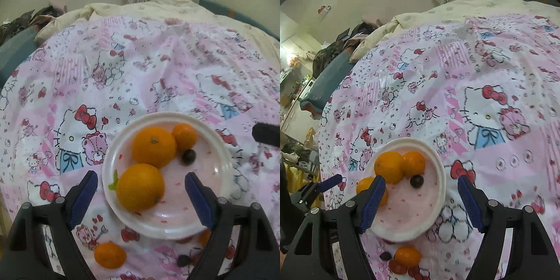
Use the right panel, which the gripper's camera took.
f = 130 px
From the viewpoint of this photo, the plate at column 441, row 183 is 19.2cm away.
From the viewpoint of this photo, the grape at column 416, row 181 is 22.5cm away.
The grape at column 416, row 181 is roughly 2.5cm across.
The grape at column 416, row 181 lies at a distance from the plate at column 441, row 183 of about 5.1cm.
